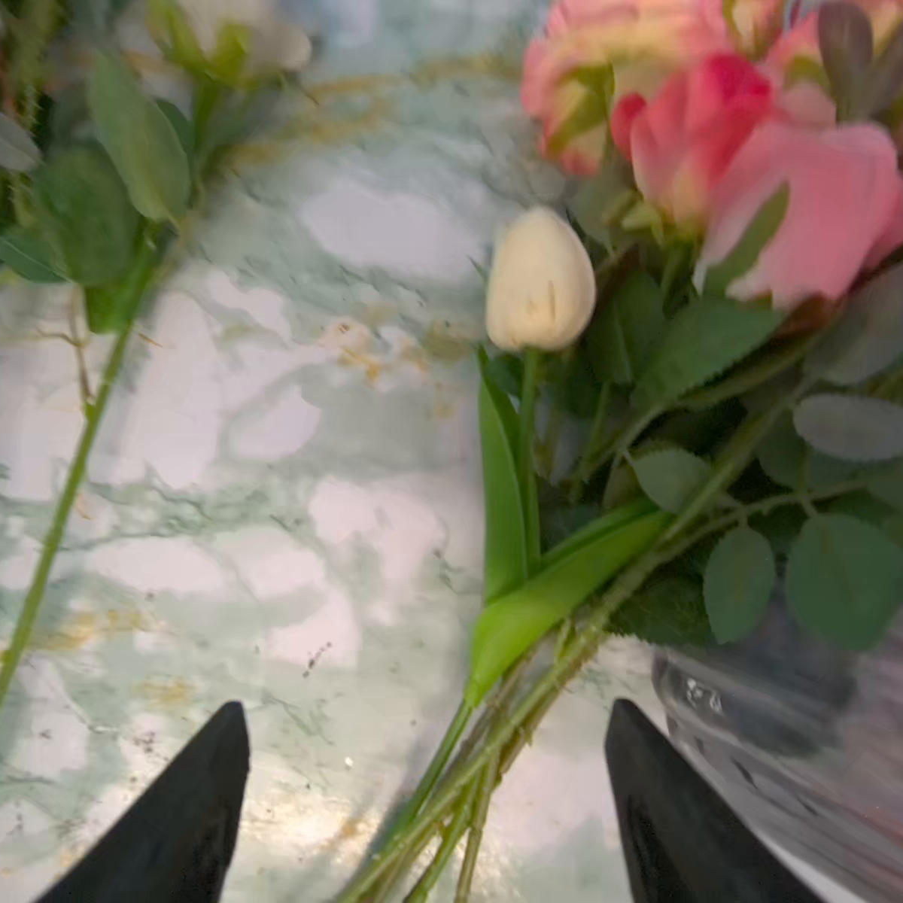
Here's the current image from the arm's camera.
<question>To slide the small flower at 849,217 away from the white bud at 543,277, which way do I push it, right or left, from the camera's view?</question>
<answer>right</answer>
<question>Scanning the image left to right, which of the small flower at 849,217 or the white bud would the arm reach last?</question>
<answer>the small flower</answer>
